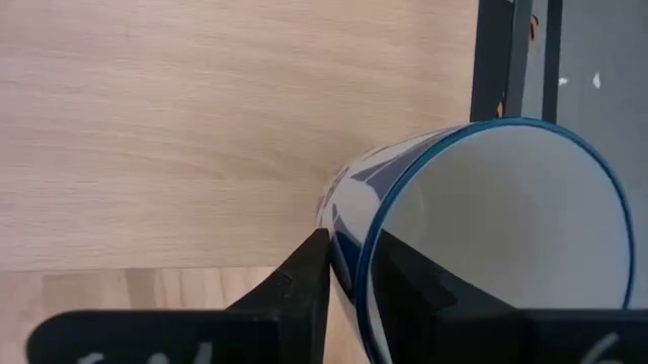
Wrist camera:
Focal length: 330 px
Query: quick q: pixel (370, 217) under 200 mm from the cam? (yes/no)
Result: yes
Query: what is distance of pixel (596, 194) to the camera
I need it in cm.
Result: I'd estimate 12 cm.
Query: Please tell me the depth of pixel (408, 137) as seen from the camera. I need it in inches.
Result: It's about 8 in away.
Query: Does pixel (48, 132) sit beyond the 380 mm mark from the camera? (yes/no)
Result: no
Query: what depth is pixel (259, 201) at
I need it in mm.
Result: It's about 182 mm away.
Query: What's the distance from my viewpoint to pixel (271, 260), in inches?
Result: That's 7 in.
